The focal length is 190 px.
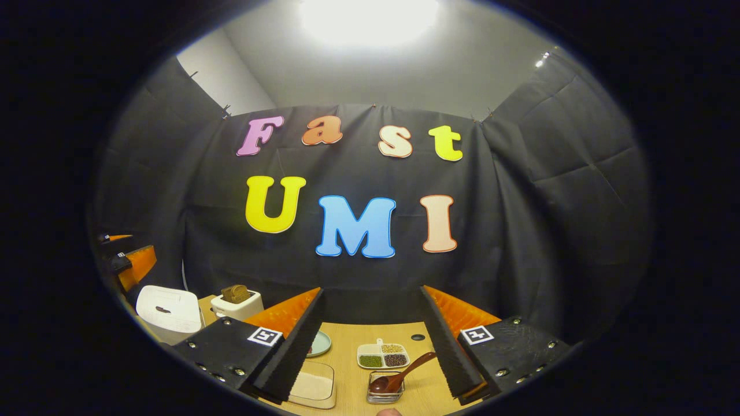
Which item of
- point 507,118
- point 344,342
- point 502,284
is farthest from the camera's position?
point 507,118

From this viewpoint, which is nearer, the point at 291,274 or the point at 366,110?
the point at 291,274

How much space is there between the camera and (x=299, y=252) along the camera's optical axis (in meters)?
0.764

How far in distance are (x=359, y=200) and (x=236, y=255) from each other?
0.712 metres

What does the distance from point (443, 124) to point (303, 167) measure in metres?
0.944

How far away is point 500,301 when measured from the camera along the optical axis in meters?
0.599

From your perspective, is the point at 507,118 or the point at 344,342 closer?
the point at 344,342

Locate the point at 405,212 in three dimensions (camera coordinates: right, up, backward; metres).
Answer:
(0.156, -0.005, -0.835)

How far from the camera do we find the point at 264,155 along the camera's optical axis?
2.821 feet

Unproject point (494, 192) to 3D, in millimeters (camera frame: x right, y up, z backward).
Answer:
(659, 113, -826)

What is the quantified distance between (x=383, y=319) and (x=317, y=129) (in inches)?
45.88

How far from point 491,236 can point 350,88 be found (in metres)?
2.401

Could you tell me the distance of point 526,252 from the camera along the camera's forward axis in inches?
22.29

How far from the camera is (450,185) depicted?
0.883 metres

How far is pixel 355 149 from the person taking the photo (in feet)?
3.017

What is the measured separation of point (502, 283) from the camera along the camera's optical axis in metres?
0.626

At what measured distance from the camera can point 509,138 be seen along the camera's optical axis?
76.4 centimetres
